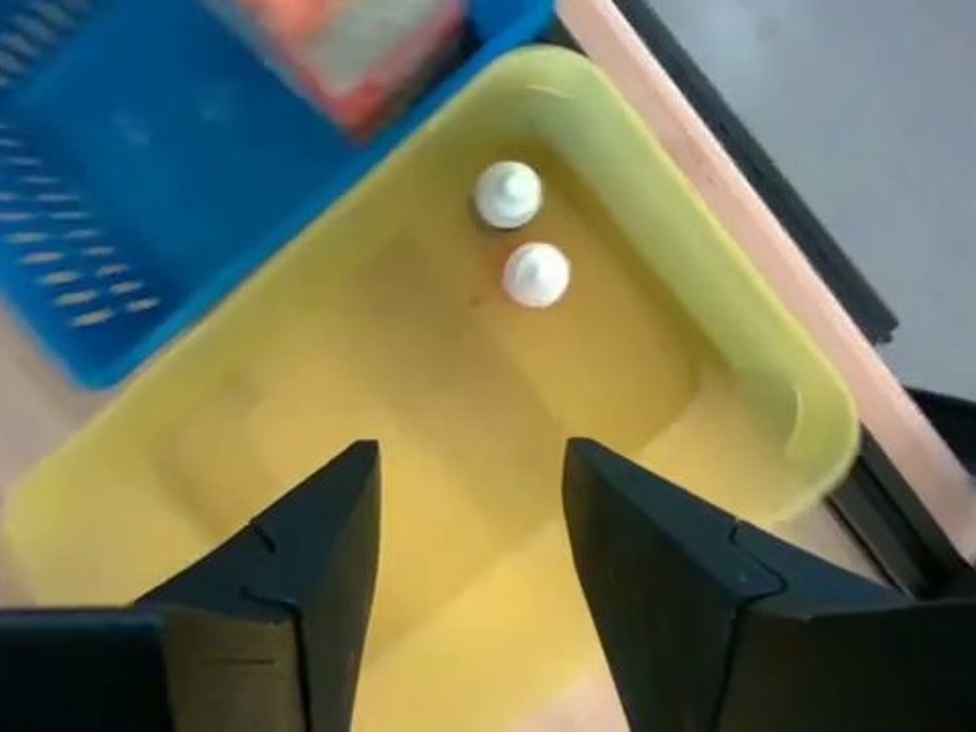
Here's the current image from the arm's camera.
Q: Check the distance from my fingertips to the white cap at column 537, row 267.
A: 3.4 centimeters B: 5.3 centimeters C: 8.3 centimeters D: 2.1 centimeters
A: C: 8.3 centimeters
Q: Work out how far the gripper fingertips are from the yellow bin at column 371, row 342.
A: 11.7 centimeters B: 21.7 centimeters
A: A: 11.7 centimeters
